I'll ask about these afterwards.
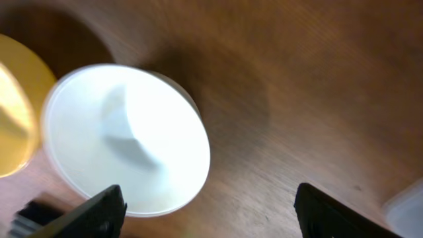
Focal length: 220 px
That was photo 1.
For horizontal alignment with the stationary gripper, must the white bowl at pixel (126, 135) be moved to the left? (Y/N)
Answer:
N
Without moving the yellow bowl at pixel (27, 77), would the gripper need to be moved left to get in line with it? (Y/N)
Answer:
Y
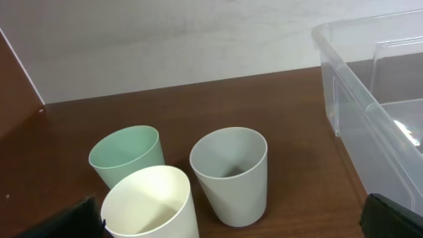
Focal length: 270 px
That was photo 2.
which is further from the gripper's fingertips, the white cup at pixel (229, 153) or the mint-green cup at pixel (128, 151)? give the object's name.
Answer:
mint-green cup
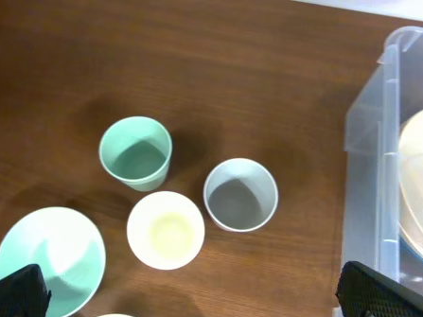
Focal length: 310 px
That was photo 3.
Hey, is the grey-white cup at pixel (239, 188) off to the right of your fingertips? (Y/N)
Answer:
Y
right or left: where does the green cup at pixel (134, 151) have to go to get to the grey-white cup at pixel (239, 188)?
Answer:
right
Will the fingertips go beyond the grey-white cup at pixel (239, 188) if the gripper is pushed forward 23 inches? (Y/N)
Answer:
Y
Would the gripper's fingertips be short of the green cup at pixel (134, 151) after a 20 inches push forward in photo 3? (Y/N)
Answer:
N
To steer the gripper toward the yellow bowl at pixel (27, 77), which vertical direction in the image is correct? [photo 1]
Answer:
up
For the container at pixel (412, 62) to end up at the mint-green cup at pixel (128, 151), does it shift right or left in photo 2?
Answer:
left
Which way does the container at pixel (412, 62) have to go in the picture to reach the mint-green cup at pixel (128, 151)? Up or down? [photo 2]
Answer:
down
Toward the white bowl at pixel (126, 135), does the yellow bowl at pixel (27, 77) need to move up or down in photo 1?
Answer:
down
